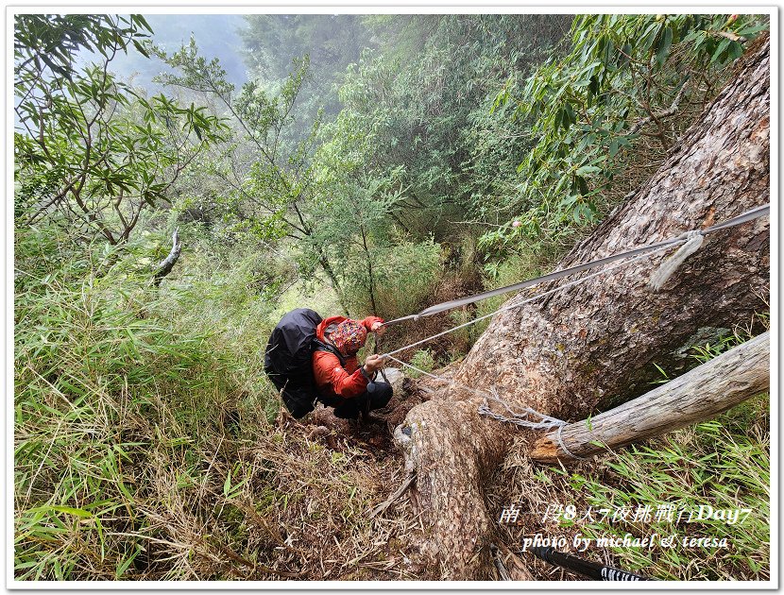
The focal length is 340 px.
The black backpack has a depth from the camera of 2.02 meters.
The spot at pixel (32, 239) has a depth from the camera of 1.60 meters.
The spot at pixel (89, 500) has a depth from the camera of 1.19 meters.
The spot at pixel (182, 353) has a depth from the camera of 1.52 meters.
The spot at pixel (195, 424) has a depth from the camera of 1.46 meters.
